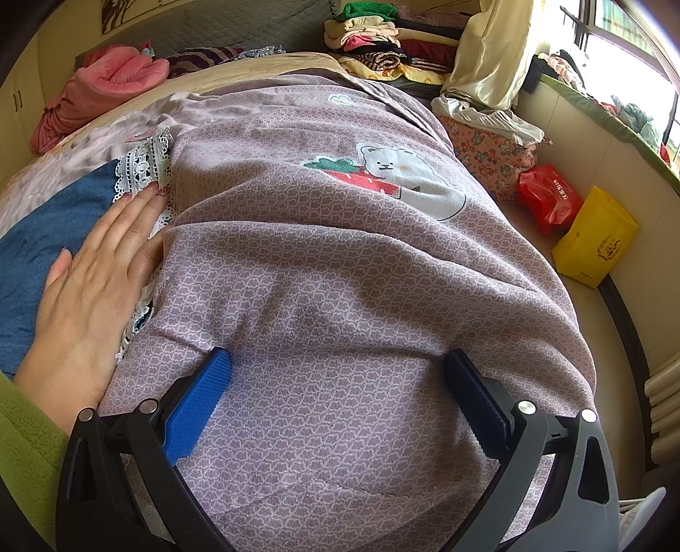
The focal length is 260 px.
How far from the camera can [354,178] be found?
0.140 m

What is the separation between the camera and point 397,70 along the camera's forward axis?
3.159ft

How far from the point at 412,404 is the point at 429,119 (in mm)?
345

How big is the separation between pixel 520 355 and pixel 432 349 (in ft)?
0.134

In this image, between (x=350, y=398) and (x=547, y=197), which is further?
(x=547, y=197)

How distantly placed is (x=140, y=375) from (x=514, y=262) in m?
0.169

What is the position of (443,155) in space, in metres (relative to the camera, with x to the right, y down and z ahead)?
(0.082, -0.098, 0.177)

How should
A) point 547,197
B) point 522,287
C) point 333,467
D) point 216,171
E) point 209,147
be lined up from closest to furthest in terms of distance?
1. point 333,467
2. point 522,287
3. point 216,171
4. point 209,147
5. point 547,197

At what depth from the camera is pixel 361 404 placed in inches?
3.18

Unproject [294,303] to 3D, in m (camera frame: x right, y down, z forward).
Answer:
(-0.016, 0.009, 0.096)

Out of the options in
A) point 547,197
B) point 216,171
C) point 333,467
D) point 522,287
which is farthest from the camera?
point 547,197

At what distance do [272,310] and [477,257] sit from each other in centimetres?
8.3

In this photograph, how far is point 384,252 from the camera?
0.300 ft

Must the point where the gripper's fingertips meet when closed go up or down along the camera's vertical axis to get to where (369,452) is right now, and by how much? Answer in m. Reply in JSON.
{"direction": "down", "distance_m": 0.019}

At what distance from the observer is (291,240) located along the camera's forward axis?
0.325ft

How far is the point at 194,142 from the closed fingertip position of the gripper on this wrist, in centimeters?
17.8

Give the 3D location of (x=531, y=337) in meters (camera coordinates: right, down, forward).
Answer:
(0.079, 0.024, 0.084)

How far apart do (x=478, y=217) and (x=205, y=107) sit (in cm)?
34.9

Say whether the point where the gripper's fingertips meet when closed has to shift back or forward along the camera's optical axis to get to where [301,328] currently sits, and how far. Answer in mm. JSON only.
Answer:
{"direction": "back", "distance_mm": 36}

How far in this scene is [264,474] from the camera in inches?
2.50

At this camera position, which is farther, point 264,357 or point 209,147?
point 209,147

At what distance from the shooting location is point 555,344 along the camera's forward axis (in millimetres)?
83

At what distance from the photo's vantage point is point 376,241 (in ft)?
0.301

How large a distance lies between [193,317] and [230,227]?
0.130 ft

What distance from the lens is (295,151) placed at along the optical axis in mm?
158

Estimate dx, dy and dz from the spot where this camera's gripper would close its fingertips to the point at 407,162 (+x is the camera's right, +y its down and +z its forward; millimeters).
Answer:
(46, -116, 31)
